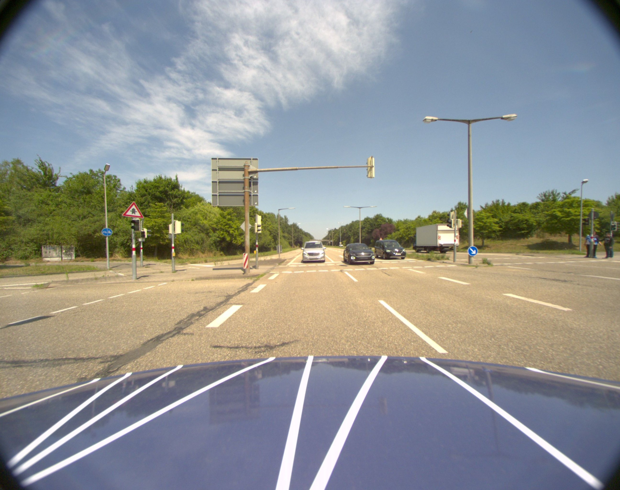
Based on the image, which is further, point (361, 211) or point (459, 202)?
point (459, 202)

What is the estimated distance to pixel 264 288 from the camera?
27.4 ft

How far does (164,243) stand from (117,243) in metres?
5.09

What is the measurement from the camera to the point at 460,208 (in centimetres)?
4381

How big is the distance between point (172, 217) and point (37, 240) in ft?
37.0

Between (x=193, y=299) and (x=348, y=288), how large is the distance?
5234 millimetres

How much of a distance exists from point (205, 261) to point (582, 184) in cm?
3853

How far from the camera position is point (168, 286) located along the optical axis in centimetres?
940

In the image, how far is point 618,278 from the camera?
857cm

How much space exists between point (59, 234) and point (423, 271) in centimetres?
3124

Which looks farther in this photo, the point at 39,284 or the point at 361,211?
the point at 361,211

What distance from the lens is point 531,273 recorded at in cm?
1021

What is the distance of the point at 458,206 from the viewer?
51304 mm

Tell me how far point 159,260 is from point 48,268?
822 cm

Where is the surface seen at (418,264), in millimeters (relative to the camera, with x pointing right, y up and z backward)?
(7634, -1221, -15495)

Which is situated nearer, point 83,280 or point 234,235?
point 83,280

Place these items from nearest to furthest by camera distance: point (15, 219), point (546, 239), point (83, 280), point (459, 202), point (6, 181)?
point (83, 280) → point (15, 219) → point (6, 181) → point (546, 239) → point (459, 202)

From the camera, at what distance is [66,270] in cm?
1621

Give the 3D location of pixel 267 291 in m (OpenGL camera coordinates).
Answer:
(-1.59, -1.59, -7.86)

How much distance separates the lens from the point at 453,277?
9790 mm

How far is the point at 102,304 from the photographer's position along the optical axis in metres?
6.57

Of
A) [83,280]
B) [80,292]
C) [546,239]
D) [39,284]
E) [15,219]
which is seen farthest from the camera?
[546,239]

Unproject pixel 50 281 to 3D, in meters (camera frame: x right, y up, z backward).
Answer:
(-13.75, -1.82, -11.49)
